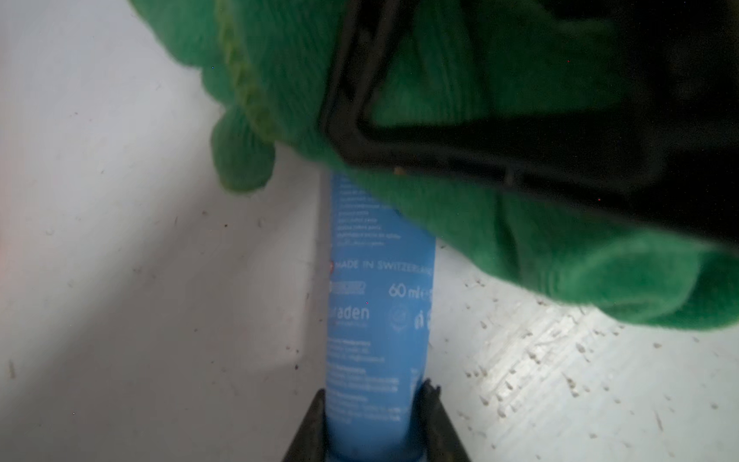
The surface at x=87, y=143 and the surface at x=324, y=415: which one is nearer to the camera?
the surface at x=324, y=415
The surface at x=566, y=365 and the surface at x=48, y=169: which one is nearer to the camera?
the surface at x=566, y=365
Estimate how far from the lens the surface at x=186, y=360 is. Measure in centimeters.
approximately 11.2 centimeters
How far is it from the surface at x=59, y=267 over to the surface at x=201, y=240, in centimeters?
approximately 6.7 centimeters
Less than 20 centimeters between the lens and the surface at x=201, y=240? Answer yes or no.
yes
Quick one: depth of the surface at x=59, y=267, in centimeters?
approximately 12.3 centimeters
